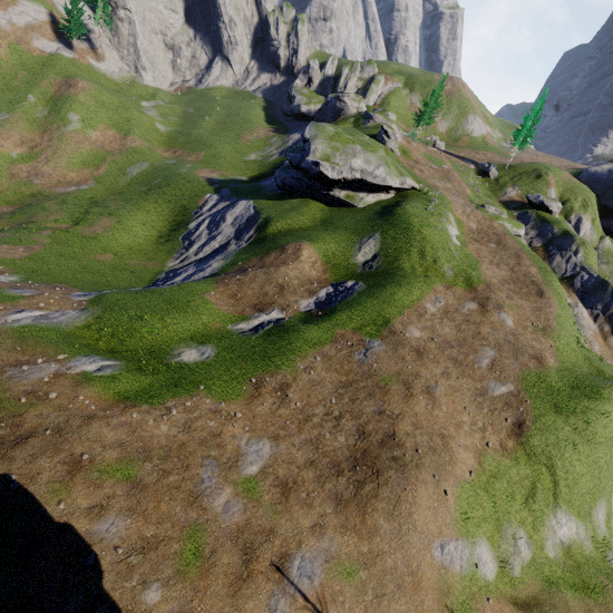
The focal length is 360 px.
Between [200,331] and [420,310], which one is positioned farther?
[420,310]

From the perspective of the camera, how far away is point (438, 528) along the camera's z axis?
15.2m

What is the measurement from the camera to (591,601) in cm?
1704

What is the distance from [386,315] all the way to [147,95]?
226 ft

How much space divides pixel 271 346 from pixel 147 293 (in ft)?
35.7

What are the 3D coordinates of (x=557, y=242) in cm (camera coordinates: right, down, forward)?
(2924, -739, 4226)

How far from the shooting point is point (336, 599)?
1242cm

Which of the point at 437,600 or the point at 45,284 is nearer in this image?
the point at 437,600

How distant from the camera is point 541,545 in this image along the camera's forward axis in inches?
709

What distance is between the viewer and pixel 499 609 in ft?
48.0

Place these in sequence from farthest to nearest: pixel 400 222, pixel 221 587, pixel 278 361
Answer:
1. pixel 400 222
2. pixel 278 361
3. pixel 221 587

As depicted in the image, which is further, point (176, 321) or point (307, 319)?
point (307, 319)

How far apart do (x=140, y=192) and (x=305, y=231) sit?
26.2 m

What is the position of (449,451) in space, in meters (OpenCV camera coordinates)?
(7.05, 7.20, 17.44)

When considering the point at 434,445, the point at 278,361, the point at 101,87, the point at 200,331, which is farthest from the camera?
the point at 101,87

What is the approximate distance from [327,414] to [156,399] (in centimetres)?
862

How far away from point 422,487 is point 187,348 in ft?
49.8

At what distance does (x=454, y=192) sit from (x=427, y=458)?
119ft

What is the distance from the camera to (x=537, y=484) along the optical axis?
18.7 metres

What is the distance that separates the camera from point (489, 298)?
29.0 m

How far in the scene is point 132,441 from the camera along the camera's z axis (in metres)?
14.9

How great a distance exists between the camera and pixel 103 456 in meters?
14.0

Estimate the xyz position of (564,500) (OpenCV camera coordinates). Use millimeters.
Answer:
(13885, 10509, 19043)
